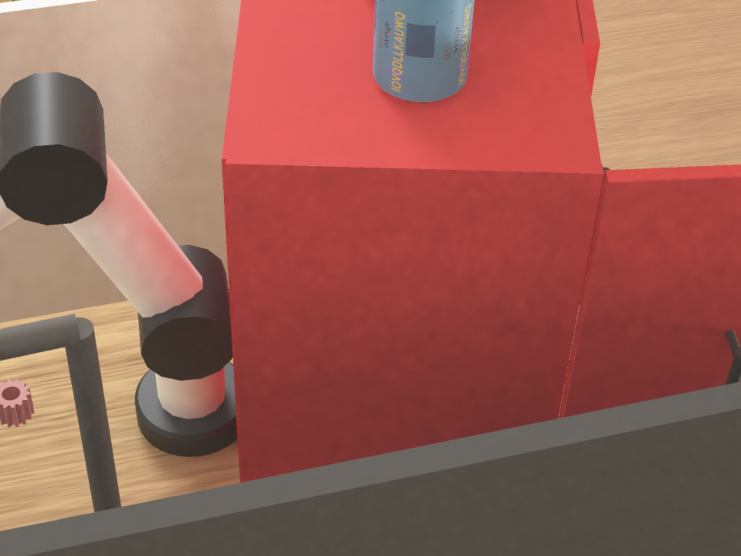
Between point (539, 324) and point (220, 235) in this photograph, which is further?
point (220, 235)

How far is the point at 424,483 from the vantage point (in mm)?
865

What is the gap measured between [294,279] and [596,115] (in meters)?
1.90

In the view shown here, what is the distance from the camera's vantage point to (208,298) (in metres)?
1.40

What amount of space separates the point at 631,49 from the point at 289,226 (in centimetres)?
214.1

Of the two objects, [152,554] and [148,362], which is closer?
[152,554]

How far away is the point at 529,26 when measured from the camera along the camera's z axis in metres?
1.21

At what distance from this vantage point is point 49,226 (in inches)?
79.61

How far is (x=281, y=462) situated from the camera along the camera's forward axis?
1.33 meters

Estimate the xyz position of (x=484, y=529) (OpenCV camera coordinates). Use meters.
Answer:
(0.071, 0.157, 0.917)

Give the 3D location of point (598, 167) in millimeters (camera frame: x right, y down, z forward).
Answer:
(169, -82, 1084)

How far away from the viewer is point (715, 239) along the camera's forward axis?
112.7cm

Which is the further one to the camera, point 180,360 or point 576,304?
point 180,360

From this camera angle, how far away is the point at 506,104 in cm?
113.4

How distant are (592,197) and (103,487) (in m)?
0.48

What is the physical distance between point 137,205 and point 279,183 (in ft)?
0.87

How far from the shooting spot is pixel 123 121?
193.1 cm
